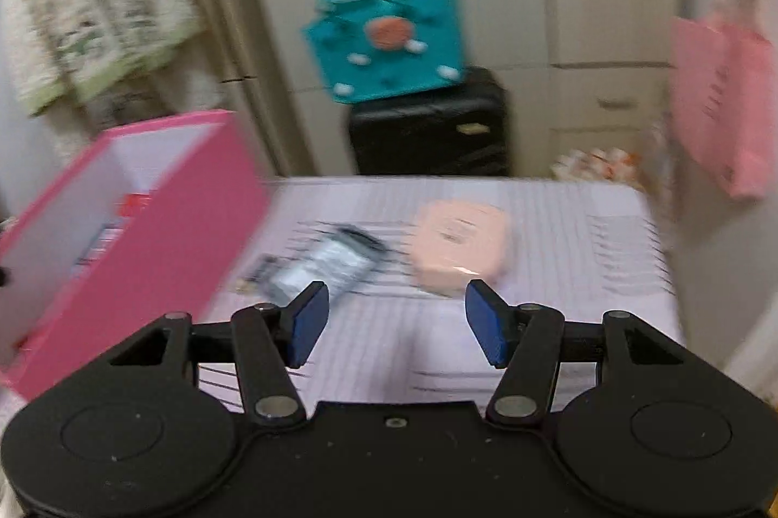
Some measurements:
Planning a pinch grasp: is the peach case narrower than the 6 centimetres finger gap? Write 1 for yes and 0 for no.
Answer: 0
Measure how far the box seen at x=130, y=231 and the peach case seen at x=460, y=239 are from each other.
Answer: 22.9 centimetres
